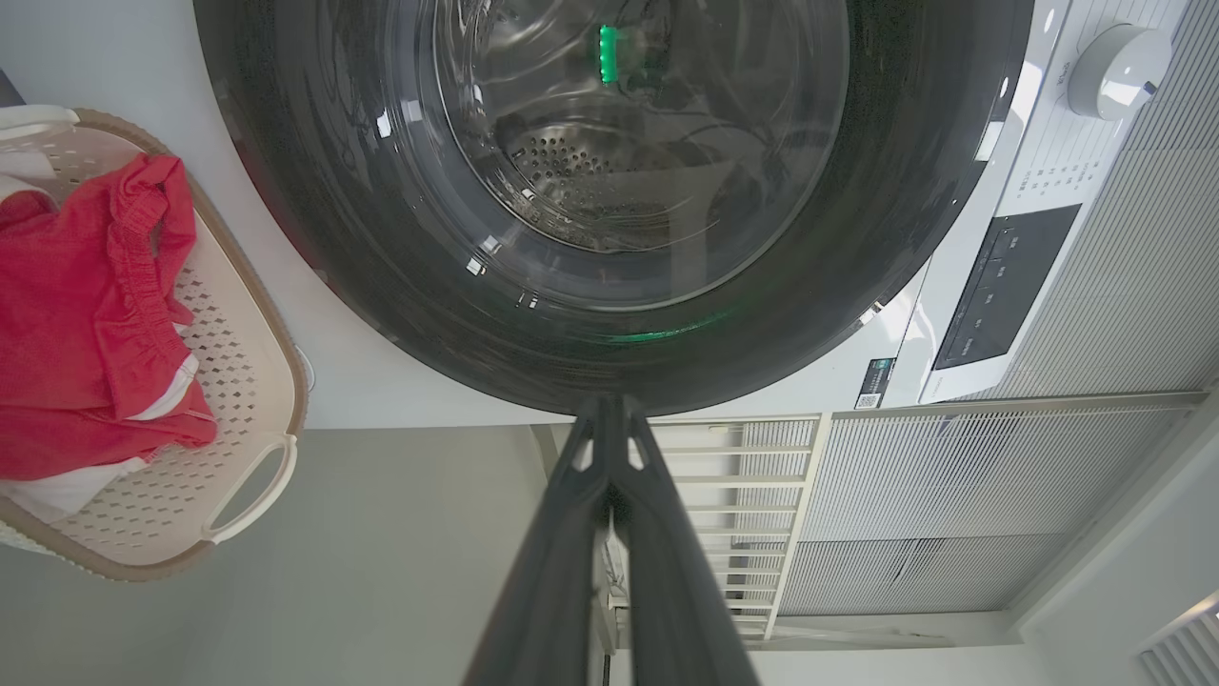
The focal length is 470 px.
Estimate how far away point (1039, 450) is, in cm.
177.1
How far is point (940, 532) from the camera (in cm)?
210.1
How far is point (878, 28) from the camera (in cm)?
26.4
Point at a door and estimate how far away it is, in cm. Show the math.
Pixel: (381, 267)
Edge pixels: (273, 207), (960, 207)
Size in pixels = 960 − 273 = 687 px
Real size ≈ 47.1 cm
Depth = focal length × real size ÷ size in pixels = 470 × 47.1 ÷ 687 = 32.2 cm
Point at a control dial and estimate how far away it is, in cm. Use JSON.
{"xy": [1114, 67], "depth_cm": 27.0}
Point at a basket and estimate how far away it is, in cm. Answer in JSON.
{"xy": [249, 314], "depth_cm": 40.3}
